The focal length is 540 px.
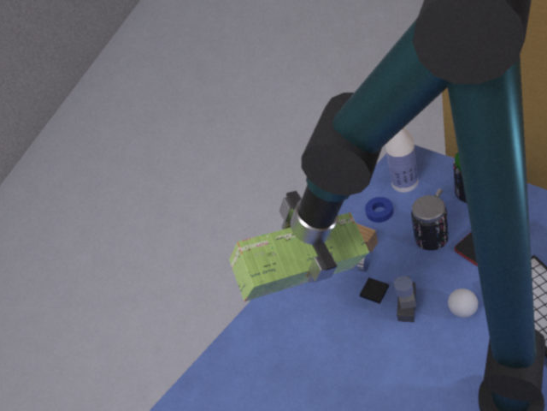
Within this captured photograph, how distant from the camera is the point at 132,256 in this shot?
235.1 cm

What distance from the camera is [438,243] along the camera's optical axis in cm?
116.3

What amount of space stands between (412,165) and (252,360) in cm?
58.1

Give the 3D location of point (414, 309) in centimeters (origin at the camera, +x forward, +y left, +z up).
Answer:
(108.0, -28.5, -21.1)

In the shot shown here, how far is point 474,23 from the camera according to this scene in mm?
383

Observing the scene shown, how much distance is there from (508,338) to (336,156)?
0.367 meters

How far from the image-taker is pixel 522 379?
2.471 ft

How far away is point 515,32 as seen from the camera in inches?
14.83

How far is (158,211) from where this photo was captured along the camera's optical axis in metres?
2.503

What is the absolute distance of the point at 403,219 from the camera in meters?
1.266

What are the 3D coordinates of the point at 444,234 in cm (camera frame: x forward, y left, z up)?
(115.1, -36.9, -6.2)

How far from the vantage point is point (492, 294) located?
0.652 meters

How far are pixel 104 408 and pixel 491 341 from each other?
60.46 inches

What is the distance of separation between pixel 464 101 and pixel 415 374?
0.700 m

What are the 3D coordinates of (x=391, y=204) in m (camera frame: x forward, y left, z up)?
(1.284, -0.283, 0.003)

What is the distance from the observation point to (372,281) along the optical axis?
3.824 ft
